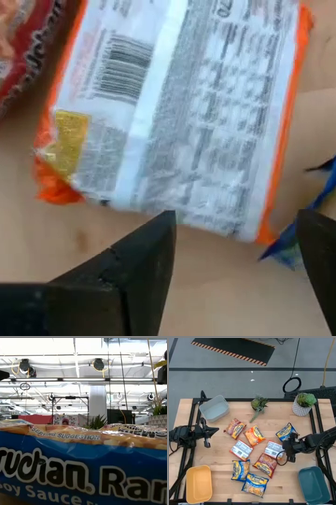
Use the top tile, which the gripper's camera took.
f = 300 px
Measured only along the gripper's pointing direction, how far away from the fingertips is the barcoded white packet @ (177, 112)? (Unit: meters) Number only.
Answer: 0.027
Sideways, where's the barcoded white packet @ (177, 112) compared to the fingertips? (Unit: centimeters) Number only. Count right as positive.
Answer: -2.2
